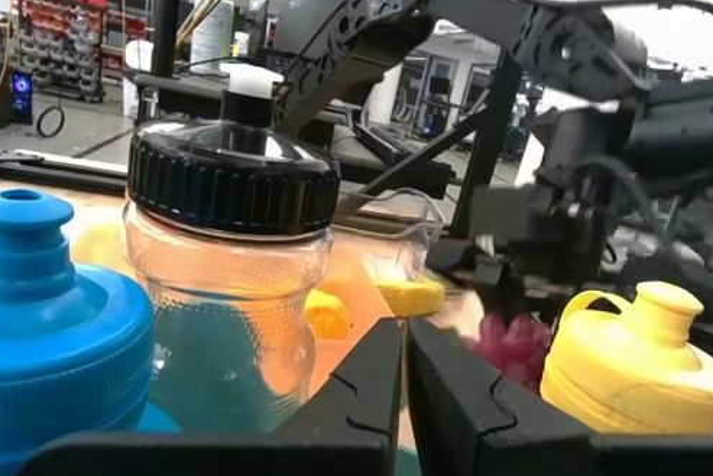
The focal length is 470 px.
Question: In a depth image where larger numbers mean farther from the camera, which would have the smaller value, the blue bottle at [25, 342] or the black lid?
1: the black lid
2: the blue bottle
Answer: 2

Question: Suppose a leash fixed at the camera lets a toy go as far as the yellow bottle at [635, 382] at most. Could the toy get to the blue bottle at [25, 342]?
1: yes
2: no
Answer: 1

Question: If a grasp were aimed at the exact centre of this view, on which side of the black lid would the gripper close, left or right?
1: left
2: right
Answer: 2

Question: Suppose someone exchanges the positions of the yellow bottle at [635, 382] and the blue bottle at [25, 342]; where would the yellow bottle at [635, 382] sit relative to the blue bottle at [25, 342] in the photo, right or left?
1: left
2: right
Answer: 1

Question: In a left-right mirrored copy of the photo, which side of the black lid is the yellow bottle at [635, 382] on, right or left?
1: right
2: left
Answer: 2

